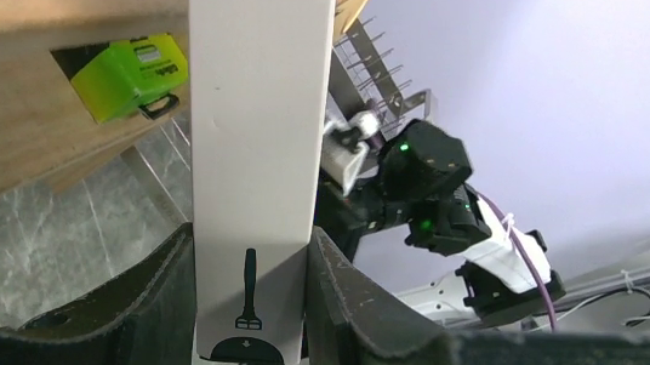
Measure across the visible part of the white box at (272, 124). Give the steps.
Physical span ≈ 3.1 cm
Edges: (192, 124), (321, 124)
Span in the image = 321 - 192 = 129 px
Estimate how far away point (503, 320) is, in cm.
64.9
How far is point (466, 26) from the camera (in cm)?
80.2
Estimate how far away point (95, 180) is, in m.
0.664
